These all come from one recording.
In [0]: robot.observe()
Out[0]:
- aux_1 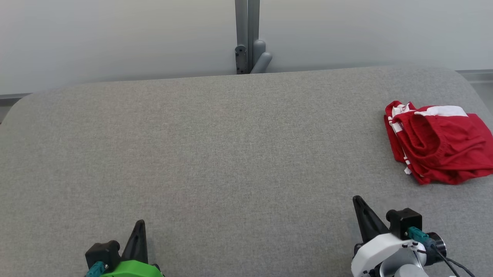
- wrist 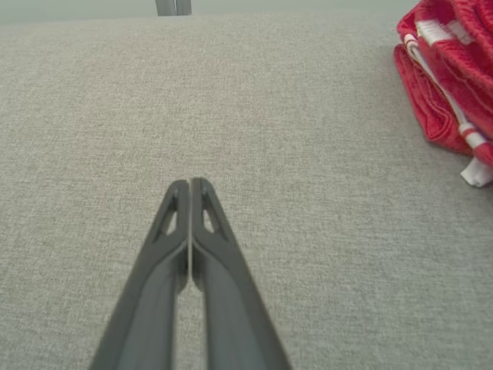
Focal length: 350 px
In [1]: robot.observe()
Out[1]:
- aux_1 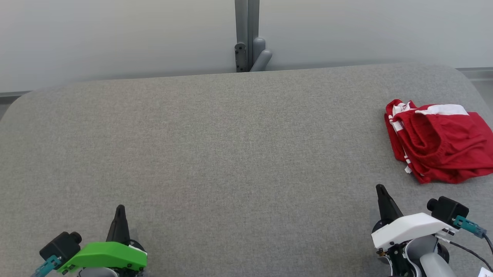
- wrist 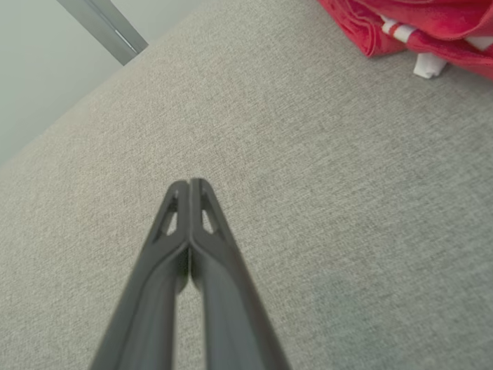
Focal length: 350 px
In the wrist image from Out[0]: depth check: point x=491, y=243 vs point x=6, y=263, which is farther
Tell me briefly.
Point x=491, y=243 sits farther back.
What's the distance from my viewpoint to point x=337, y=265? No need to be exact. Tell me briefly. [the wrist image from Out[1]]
The depth is 16 centimeters.
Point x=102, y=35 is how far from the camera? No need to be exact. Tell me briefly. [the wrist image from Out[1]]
It's about 58 centimeters away.
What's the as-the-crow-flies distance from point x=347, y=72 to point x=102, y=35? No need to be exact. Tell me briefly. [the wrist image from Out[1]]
Just about 54 centimeters.
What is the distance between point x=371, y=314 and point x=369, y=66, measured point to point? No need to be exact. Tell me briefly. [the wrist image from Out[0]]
Around 20 centimeters.
